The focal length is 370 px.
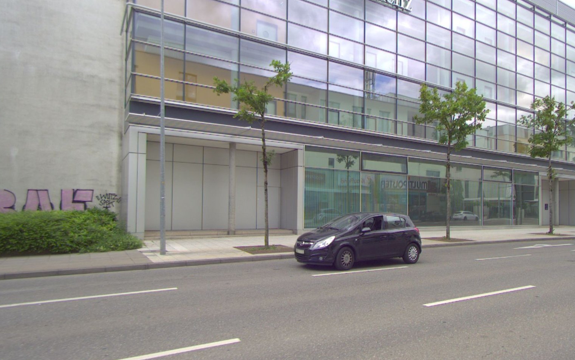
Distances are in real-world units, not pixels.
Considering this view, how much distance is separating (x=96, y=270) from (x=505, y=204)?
1078 inches

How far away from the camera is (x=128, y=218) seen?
48.3 feet

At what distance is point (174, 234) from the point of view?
616 inches

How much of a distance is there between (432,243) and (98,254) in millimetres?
12363

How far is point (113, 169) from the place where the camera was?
57.0ft

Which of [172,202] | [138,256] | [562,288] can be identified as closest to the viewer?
[562,288]

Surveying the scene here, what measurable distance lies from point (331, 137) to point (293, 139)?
2.32m

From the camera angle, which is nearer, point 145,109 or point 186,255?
point 186,255

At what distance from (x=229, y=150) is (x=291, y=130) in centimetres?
330

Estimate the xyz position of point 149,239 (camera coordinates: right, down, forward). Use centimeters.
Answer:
(-534, 224, 1457)

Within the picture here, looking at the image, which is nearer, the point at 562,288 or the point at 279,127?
the point at 562,288

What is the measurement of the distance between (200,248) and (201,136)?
17.8ft

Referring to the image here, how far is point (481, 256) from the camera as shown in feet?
37.4

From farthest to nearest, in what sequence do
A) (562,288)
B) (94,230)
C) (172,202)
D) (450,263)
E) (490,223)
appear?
(490,223)
(172,202)
(94,230)
(450,263)
(562,288)

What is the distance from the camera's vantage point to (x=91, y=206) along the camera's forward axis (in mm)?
16488

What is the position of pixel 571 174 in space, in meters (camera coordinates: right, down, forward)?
(24.69, -0.48, 31.80)

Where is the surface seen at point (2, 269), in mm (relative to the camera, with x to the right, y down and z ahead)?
(-6599, 1992, 8763)

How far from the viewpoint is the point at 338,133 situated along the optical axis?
19874 mm

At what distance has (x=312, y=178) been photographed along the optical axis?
48.1 metres

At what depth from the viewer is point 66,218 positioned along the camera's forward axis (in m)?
12.2

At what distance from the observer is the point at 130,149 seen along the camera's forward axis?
14.9 metres

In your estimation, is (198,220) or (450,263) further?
(198,220)

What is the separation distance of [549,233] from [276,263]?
1826 cm
